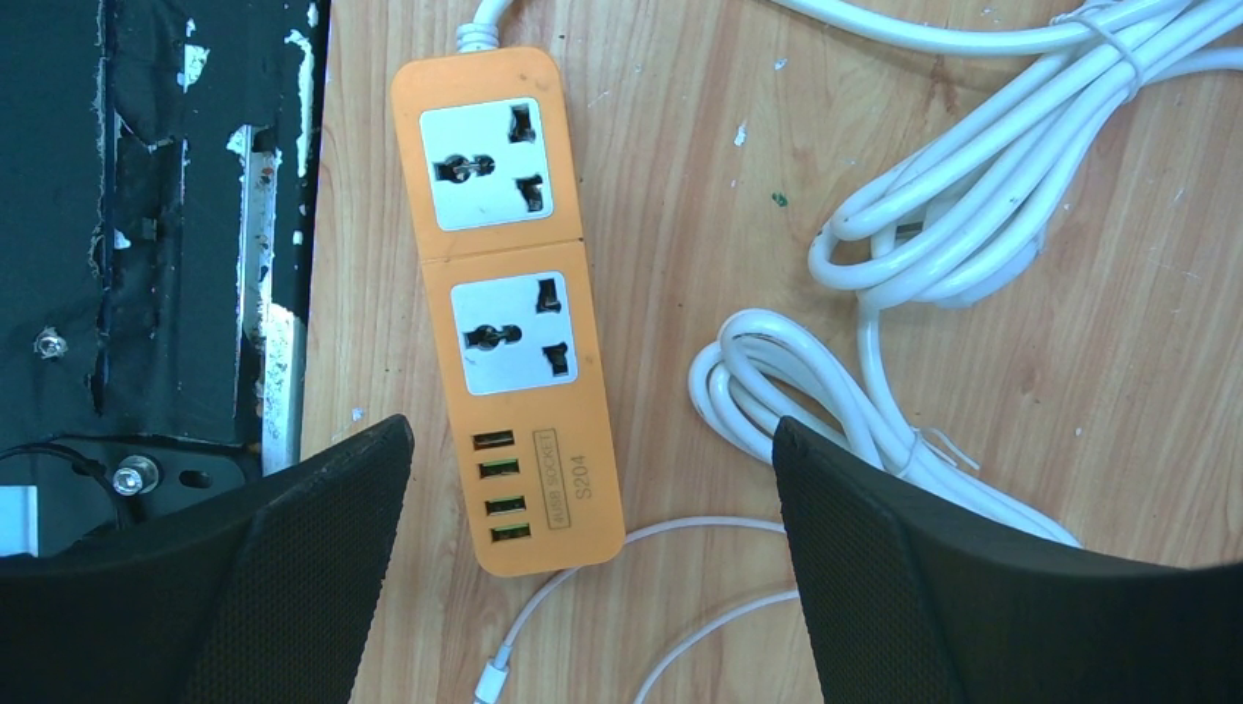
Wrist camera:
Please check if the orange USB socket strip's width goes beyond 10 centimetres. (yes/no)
No
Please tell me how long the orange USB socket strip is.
About 15.7 centimetres
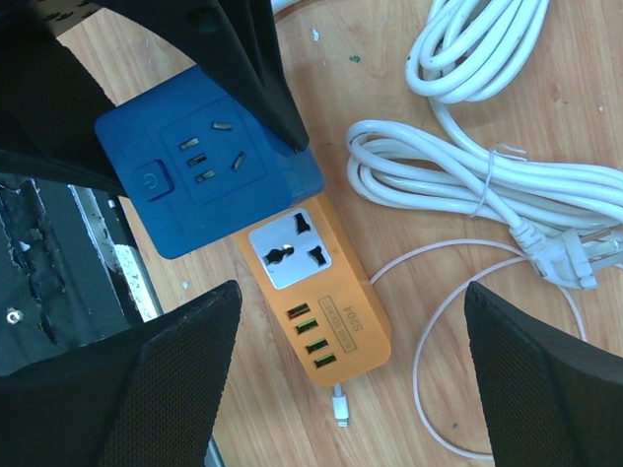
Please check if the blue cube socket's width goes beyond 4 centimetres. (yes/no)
Yes
